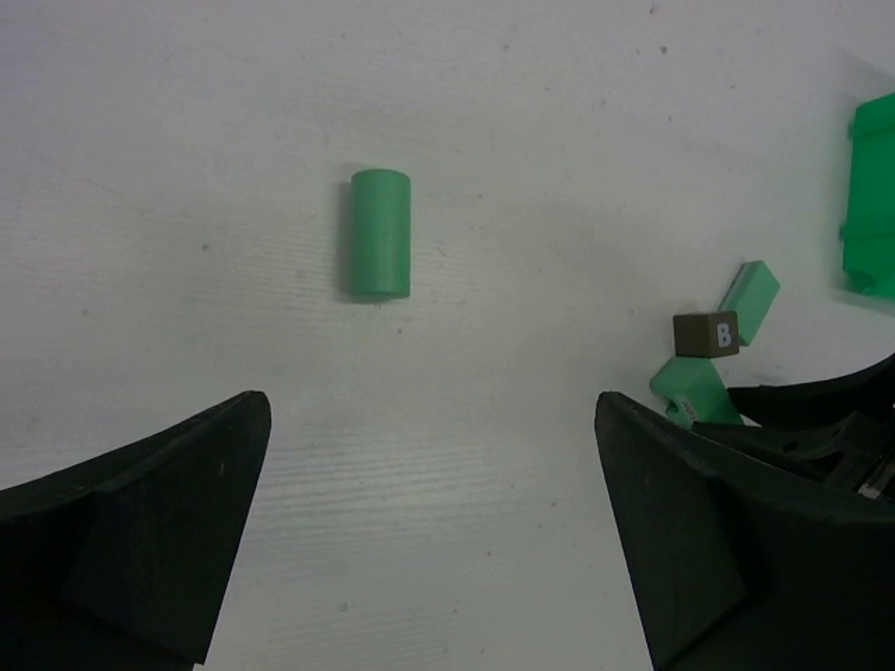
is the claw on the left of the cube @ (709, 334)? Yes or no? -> Yes.
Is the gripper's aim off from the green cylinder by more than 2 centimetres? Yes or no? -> Yes.
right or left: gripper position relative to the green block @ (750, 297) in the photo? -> Left.
